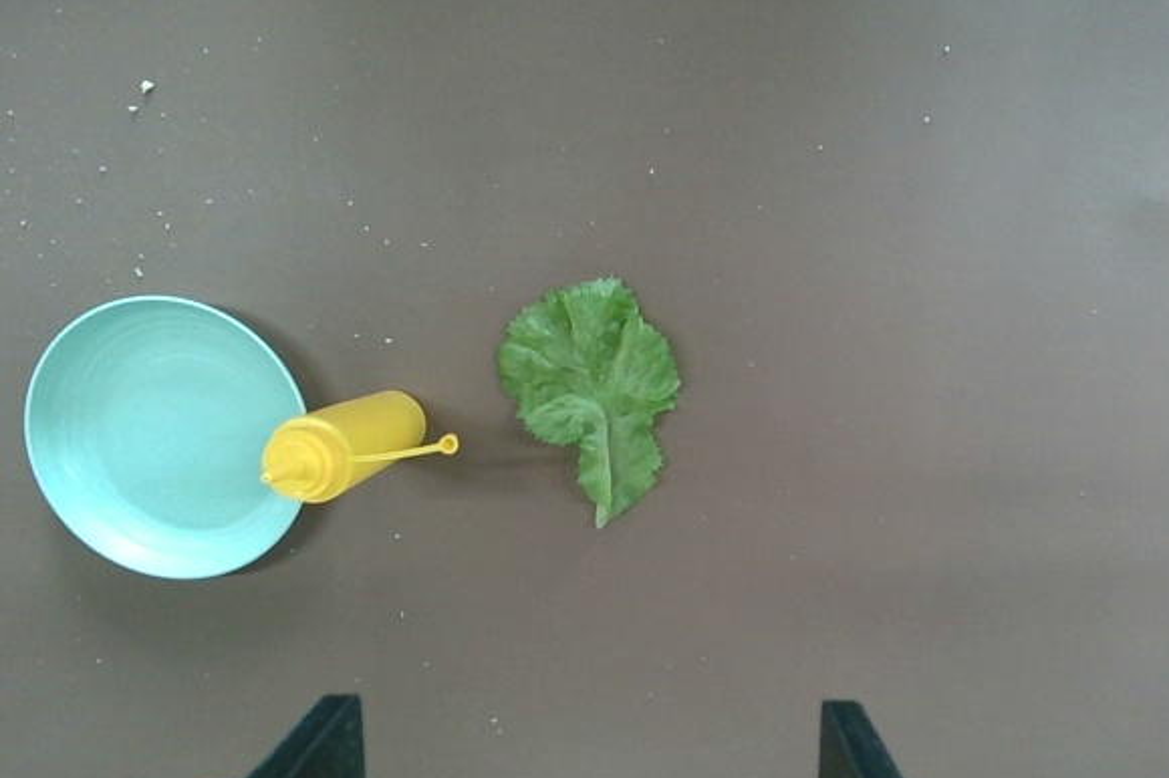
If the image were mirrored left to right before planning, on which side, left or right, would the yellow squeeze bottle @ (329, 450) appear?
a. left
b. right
b.
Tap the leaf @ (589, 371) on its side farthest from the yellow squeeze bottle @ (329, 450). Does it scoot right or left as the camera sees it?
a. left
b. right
a.
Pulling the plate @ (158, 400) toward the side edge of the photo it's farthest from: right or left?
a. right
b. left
a.
